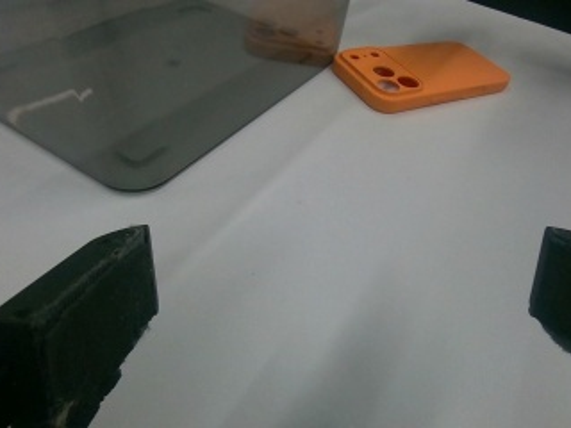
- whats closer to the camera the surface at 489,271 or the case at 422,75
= surface at 489,271
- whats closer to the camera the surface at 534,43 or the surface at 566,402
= surface at 566,402
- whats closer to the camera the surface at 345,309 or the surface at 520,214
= surface at 345,309
